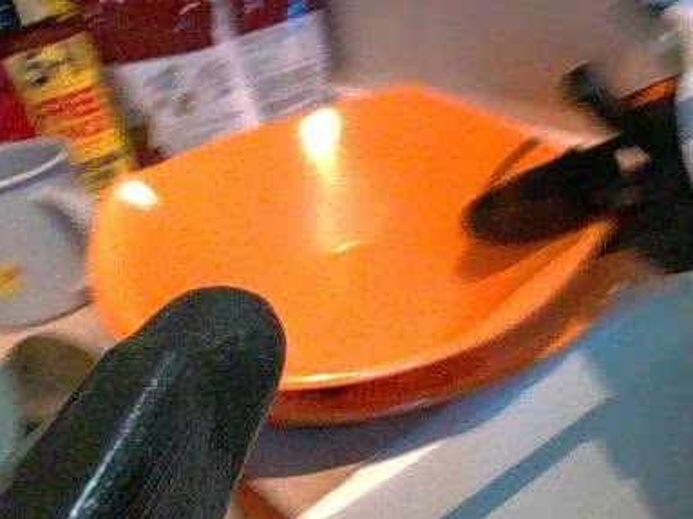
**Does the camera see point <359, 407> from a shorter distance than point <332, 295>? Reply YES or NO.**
YES

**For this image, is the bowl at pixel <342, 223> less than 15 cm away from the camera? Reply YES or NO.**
NO

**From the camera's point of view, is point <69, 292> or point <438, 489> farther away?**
point <69, 292>

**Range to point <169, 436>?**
7.1 cm

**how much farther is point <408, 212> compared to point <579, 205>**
12.4 cm

